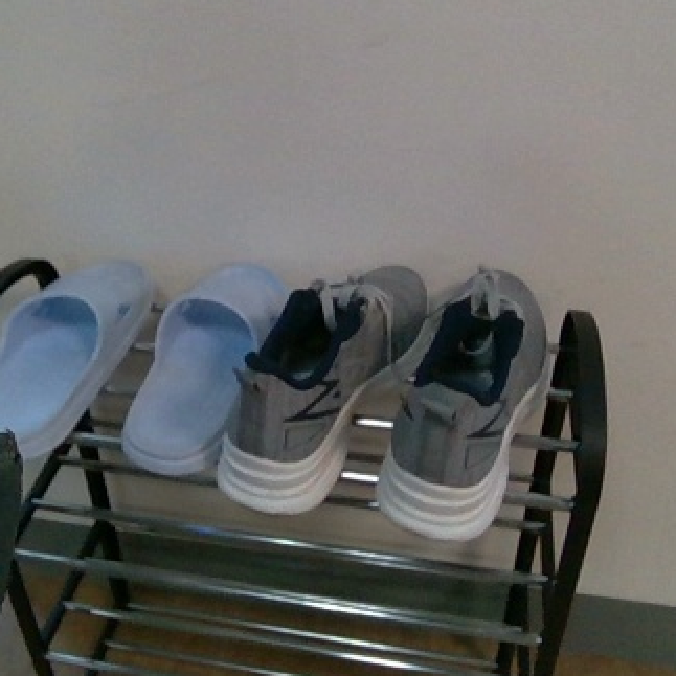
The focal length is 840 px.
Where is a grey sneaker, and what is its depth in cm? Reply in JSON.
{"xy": [344, 331], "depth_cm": 54.4}
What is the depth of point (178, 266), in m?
0.692
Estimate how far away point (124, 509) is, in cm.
91.5
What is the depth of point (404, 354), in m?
0.602
